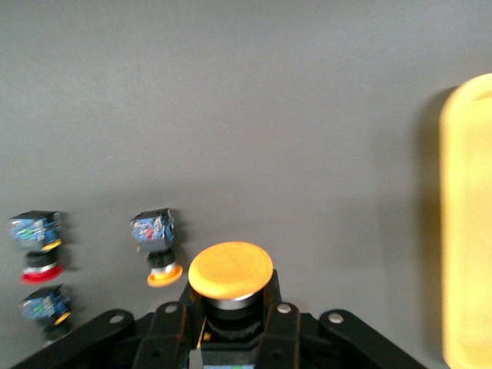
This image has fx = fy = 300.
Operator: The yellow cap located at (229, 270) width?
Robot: 3.9 cm
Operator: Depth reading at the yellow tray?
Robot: 34.8 cm
